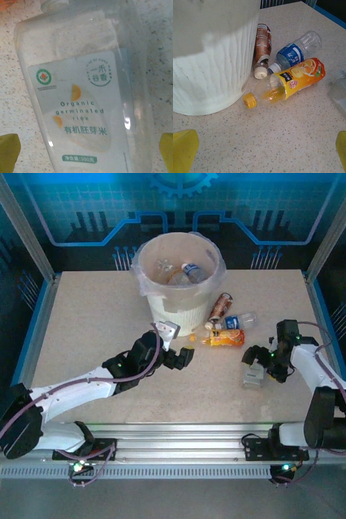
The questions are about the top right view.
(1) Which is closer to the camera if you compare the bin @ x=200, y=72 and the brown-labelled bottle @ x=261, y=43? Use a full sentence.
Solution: Between the bin @ x=200, y=72 and the brown-labelled bottle @ x=261, y=43, the one more in the foreground is the bin.
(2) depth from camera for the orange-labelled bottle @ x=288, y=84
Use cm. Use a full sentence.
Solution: The orange-labelled bottle @ x=288, y=84 is at a depth of 28.5 cm.
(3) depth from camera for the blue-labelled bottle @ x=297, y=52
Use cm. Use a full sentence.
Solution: Relative to the camera, the blue-labelled bottle @ x=297, y=52 sits at a depth of 34.6 cm.
